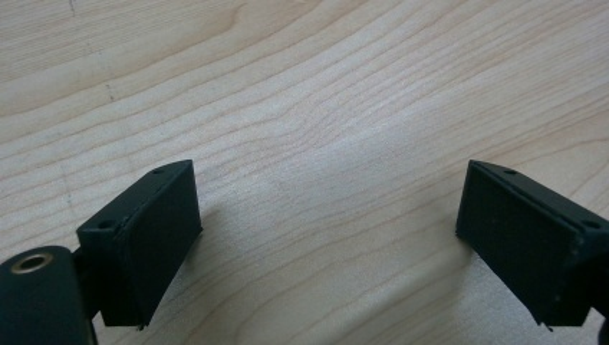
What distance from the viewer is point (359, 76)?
12.7cm

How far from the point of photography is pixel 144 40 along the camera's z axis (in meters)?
0.14

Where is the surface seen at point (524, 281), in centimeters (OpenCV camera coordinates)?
(4.9, 2.4, 6.8)

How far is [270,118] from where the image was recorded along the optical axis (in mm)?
118

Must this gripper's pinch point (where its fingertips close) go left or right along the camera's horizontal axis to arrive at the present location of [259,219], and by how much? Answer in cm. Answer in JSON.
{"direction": "left", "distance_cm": 2.4}

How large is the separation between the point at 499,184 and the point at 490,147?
46 mm

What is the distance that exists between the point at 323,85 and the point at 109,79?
0.09 meters

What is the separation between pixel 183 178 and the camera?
82mm

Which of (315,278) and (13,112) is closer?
(315,278)

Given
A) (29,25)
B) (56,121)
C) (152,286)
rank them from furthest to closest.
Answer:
(29,25) > (56,121) > (152,286)

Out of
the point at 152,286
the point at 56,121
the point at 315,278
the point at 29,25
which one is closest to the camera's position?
the point at 152,286

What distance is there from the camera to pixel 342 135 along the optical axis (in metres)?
0.12

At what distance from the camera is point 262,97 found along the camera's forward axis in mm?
122

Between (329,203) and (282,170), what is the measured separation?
2.0cm

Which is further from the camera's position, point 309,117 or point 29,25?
point 29,25

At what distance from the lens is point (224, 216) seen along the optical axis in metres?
0.10

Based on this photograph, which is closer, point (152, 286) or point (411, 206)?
point (152, 286)

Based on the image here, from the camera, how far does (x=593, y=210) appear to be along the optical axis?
0.337ft

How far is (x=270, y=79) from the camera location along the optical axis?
0.413 ft

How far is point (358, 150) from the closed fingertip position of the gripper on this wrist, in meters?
0.02

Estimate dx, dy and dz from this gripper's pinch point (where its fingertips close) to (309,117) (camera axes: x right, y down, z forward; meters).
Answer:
(-0.008, -0.028, 0.005)

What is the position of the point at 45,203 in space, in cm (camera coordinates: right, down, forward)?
(-8.6, 1.0, 10.3)

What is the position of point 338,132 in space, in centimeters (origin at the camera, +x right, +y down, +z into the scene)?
(1.2, -1.5, 11.5)

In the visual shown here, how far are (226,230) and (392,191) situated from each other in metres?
0.06

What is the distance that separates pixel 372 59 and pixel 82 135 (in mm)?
117

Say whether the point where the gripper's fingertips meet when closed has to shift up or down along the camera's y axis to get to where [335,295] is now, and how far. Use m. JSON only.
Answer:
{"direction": "down", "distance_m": 0.029}

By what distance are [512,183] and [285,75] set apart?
8.9 centimetres
